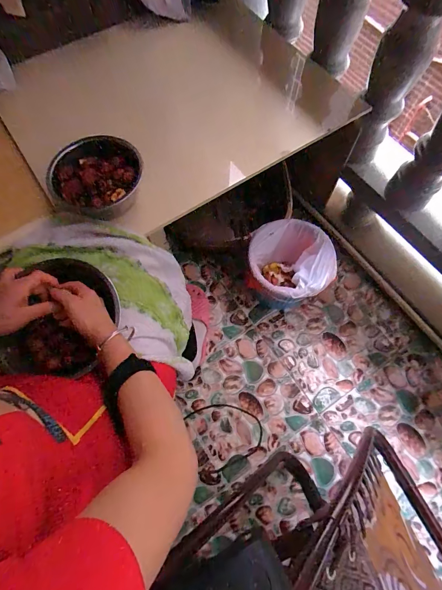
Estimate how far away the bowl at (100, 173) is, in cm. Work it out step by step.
Edge pixels: (45, 178), (141, 178)
Real size ~ 17.5 cm
Size in the image = 141 - 45 = 96 px
Focal length ~ 310 px
Distance = focal length * real size / size in the image = 310 * 17.5 / 96 = 56.5 cm
